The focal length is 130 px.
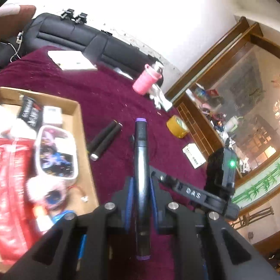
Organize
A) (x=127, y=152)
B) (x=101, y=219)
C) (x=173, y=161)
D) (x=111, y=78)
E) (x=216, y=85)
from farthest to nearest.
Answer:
(x=216, y=85), (x=111, y=78), (x=173, y=161), (x=127, y=152), (x=101, y=219)

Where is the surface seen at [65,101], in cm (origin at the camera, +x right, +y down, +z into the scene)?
(-16.3, -8.5, 24.6)

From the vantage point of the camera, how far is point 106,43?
1.119 metres

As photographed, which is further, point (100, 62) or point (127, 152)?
point (100, 62)

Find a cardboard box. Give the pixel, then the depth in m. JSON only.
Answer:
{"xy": [78, 121], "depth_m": 0.243}

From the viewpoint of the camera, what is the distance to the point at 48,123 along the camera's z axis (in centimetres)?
19.0

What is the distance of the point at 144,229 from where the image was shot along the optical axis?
0.320 feet

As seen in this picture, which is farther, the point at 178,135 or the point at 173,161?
the point at 178,135

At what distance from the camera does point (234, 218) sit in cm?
13.7

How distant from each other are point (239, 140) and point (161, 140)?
3.402ft

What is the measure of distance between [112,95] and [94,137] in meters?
0.234

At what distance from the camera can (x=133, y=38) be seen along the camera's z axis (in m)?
1.317

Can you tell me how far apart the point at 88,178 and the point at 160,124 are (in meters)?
0.444

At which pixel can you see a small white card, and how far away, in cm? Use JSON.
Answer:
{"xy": [193, 156], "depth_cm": 52.1}

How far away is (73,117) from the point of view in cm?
27.3

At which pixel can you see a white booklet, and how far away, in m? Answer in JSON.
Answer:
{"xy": [70, 60], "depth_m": 0.424}

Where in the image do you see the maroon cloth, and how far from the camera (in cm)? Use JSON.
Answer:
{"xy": [107, 94], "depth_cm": 44.5}

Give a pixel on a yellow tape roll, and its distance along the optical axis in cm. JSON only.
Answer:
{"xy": [177, 127], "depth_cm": 57.6}

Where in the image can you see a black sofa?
[73, 37]

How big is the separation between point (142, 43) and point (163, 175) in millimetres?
1771

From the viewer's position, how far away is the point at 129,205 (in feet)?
0.282

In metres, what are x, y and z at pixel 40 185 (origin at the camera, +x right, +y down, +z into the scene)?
(-0.115, 0.051, 0.115)

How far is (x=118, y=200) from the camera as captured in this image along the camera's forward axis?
0.285ft
